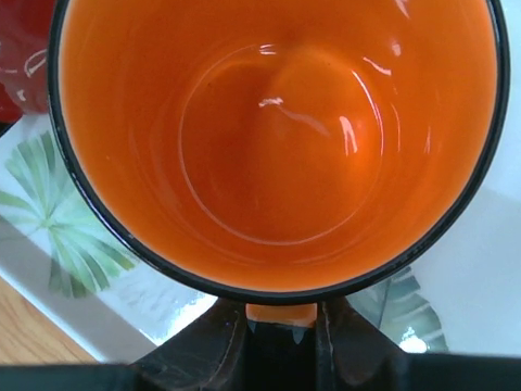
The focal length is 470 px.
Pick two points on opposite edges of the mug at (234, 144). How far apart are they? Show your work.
Actual span: about 8.2 cm
Opposite edges: (59, 144), (496, 144)
Apparent span = 496 - 59 = 437 px
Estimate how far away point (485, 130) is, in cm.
8.8
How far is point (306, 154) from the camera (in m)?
0.150
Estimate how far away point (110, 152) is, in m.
0.101
